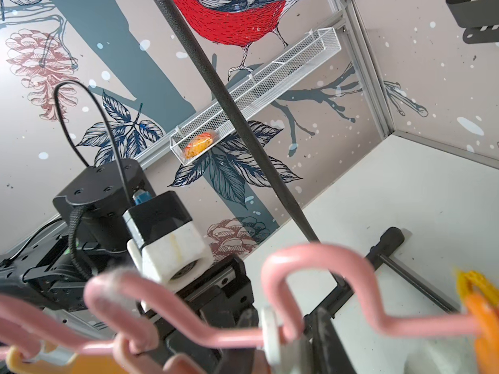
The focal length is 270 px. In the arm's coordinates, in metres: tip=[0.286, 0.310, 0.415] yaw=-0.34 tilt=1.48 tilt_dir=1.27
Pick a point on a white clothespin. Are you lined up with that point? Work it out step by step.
White clothespin: pixel (289, 359)
Spot straight below the gripper: (283, 321)
Offset right in the image ≈ 0.007 m
Offset up in the image ≈ -0.016 m
Image right, in the arm's axes = (cos(yaw), sin(yaw)) = (cos(-0.34), sin(-0.34)) = (0.943, -0.333)
Image up, in the arm's axes = (-sin(yaw), cos(yaw)) = (0.333, 0.943)
Move = offset right × image right + offset up × image up = 0.007 × (0.943, -0.333) + (-0.016) × (0.333, 0.943) = (0.001, -0.017) m
New position = tip + move = (0.286, 0.310) + (0.001, -0.017) = (0.287, 0.293) m
Length of the move = √(0.001² + (-0.017)²) = 0.017 m
Lined up (within 0.02 m)? 0.017 < 0.02, so yes
